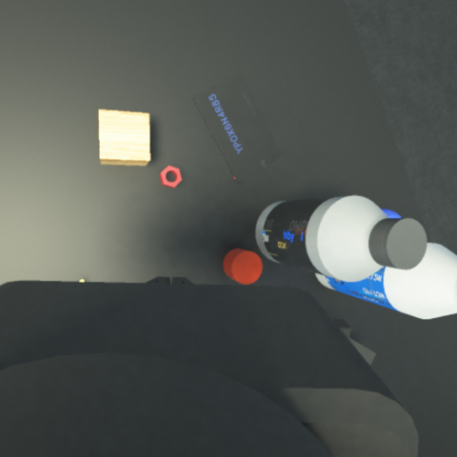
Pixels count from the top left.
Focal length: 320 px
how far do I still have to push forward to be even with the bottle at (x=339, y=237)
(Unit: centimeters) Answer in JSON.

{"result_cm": 5.8}

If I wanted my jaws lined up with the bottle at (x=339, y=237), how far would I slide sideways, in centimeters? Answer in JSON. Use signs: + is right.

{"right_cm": 10.4}

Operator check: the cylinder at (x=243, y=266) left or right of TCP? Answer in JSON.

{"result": "right"}

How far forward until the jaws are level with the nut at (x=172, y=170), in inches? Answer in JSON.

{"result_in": 5.4}

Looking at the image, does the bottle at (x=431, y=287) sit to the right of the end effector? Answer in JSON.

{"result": true}

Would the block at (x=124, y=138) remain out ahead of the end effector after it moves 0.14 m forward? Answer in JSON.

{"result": false}

